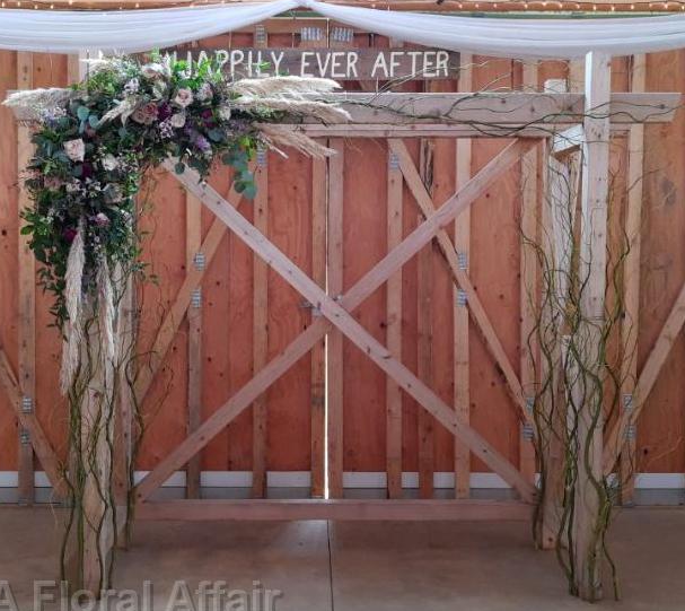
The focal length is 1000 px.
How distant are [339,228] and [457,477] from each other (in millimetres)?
1677

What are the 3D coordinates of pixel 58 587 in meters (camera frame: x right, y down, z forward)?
(-1.32, 1.31, 4.62)

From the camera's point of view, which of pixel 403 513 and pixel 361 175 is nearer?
pixel 403 513

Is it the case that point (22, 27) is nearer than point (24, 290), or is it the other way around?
point (22, 27)

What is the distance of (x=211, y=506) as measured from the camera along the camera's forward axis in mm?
5107

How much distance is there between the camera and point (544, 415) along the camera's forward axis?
5.20 meters

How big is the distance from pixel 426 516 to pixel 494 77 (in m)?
2.68

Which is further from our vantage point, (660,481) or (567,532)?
(660,481)

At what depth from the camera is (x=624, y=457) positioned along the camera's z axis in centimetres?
610

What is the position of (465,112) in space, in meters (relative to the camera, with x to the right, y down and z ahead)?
(0.56, -0.87, 4.52)

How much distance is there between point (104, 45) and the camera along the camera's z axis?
4.67 meters

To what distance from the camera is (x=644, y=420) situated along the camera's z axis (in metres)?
6.15

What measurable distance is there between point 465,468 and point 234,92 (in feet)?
9.66

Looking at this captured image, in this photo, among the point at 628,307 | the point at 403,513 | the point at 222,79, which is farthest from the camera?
the point at 628,307

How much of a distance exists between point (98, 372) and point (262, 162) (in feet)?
7.07

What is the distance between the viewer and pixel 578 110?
4486 mm

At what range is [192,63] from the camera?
4234mm

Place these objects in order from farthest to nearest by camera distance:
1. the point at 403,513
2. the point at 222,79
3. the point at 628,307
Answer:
the point at 628,307
the point at 403,513
the point at 222,79

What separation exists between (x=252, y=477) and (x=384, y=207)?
6.06 ft

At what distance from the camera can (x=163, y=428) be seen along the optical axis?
20.0 feet

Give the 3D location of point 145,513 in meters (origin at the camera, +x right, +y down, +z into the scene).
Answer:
(-1.01, 1.06, 5.11)

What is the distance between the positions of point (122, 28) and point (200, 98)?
0.87 m

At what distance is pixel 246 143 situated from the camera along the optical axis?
4.26m
